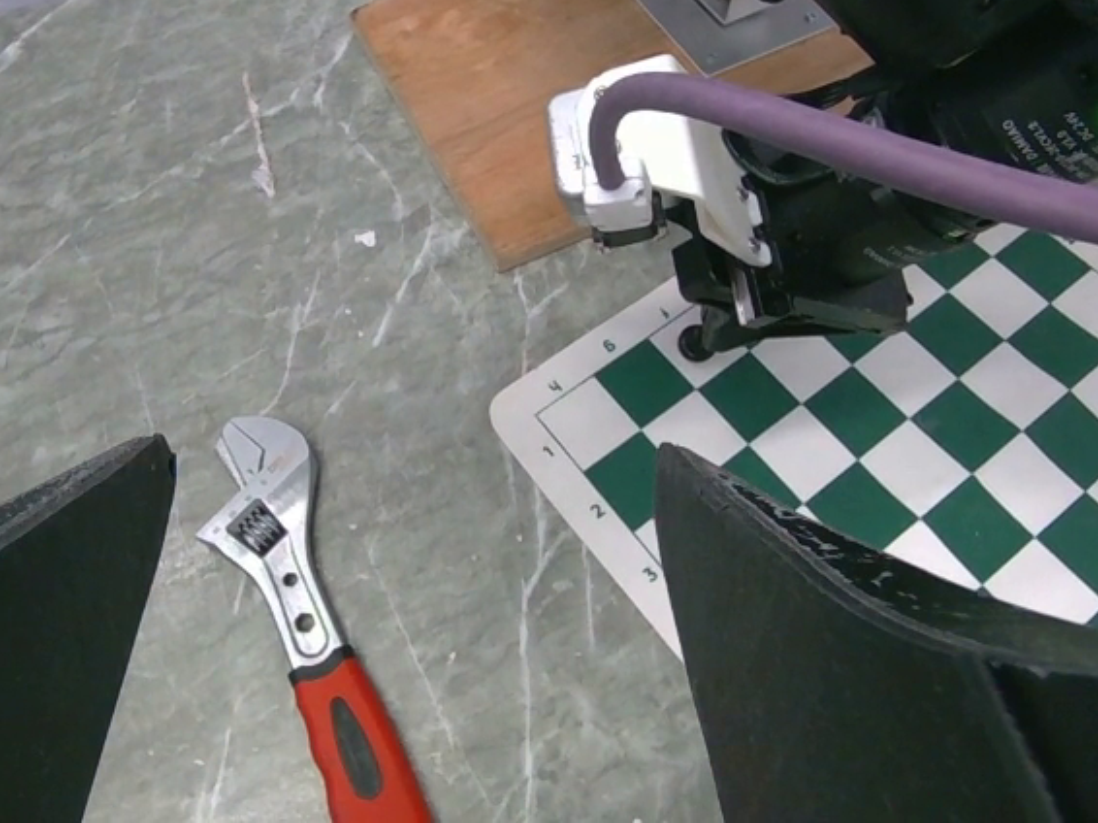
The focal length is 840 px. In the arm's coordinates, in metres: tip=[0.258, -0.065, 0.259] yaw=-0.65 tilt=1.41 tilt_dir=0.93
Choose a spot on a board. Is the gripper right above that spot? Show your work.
Board: pixel (1025, 443)
Where the gripper would land: (448, 686)
Offset right in the picture ~ 0.279 m
Offset up in the picture ~ 0.110 m
Picture right, in the arm's axes = (cos(yaw), sin(yaw)) = (cos(-0.65), sin(-0.65)) = (0.796, -0.605)
Picture up, in the arm's axes = (-sin(yaw), cos(yaw)) = (0.605, 0.796)
Move = offset right * picture right + offset up * picture up = 0.279 * (0.796, -0.605) + 0.110 * (0.605, 0.796) = (0.289, -0.081) m
Target = tip + move = (0.258, -0.065) + (0.289, -0.081) = (0.547, -0.146) m
Distance to move = sqrt(0.289**2 + (-0.081)**2) = 0.300 m
Lined up (within 0.02 m)? 0.300 >= 0.02, so no
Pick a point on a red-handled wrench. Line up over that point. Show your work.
Red-handled wrench: pixel (255, 530)
Where the gripper would land: (448, 686)
Offset right in the picture ~ -0.090 m
Offset up in the picture ~ 0.065 m
Picture right, in the arm's axes = (cos(yaw), sin(yaw)) = (cos(-0.65), sin(-0.65)) = (0.796, -0.605)
Picture up, in the arm's axes = (-sin(yaw), cos(yaw)) = (0.605, 0.796)
Move = offset right * picture right + offset up * picture up = -0.090 * (0.796, -0.605) + 0.065 * (0.605, 0.796) = (-0.032, 0.106) m
Target = tip + move = (0.258, -0.065) + (-0.032, 0.106) = (0.226, 0.041) m
Distance to move = sqrt((-0.032)**2 + 0.106**2) = 0.111 m
Lined up already (within 0.02 m)? 0.111 >= 0.02, so no
